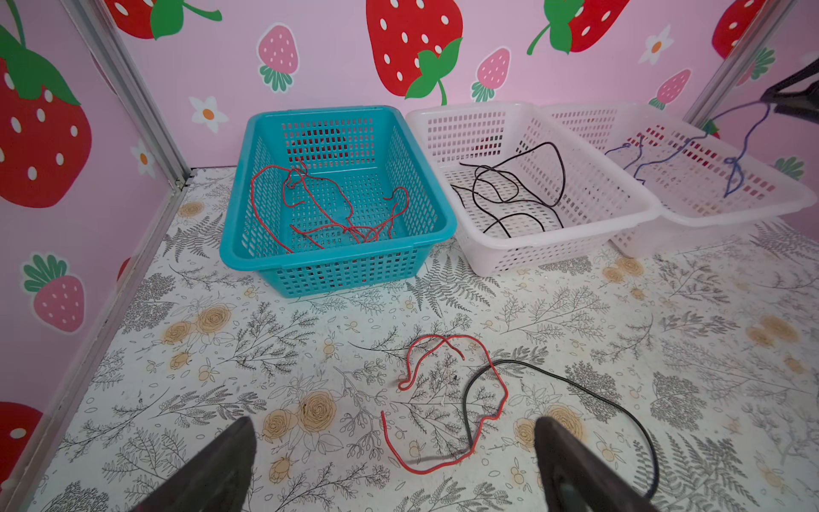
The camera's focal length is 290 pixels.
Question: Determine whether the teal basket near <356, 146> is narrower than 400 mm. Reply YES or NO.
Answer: YES

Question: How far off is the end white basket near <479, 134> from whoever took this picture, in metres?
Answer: Its depth is about 0.581 m.

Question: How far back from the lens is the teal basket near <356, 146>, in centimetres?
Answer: Maybe 56.4 cm.

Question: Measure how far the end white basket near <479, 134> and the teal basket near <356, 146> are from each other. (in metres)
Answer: Roughly 0.249 m in a straight line.

